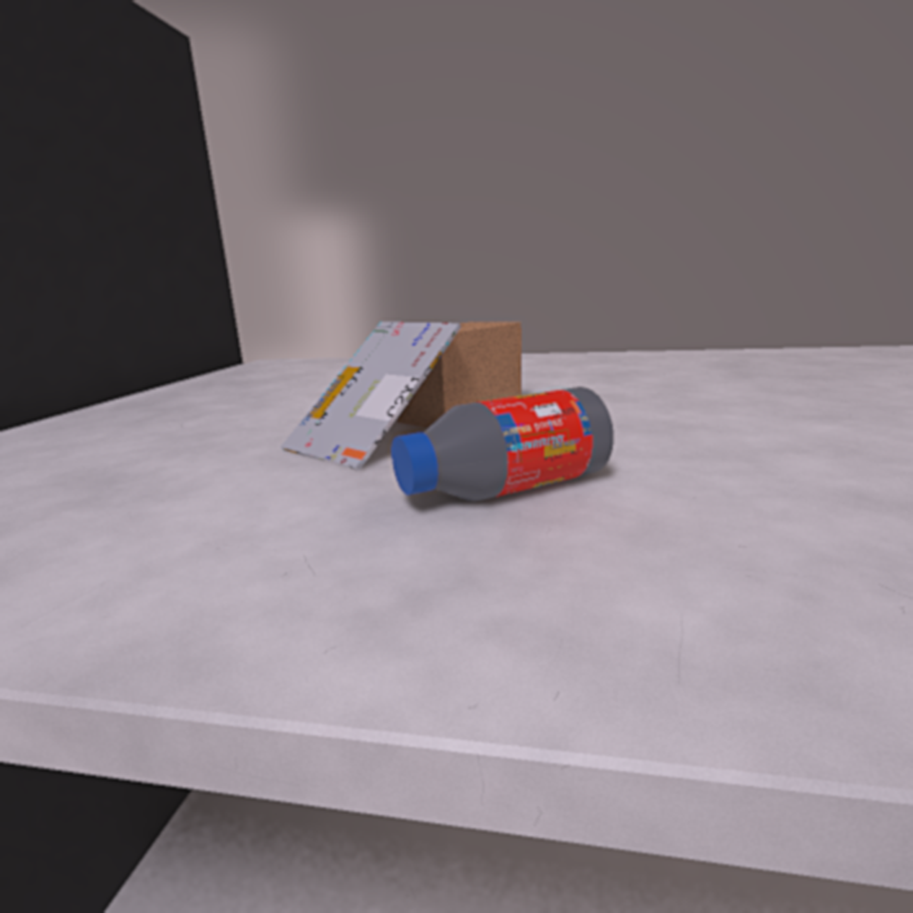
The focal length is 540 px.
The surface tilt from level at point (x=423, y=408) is 90°.
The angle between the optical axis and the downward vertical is 72°.
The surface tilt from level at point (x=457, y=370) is 90°.
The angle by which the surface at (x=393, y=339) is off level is 36°.
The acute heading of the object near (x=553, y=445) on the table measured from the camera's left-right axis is 27°.
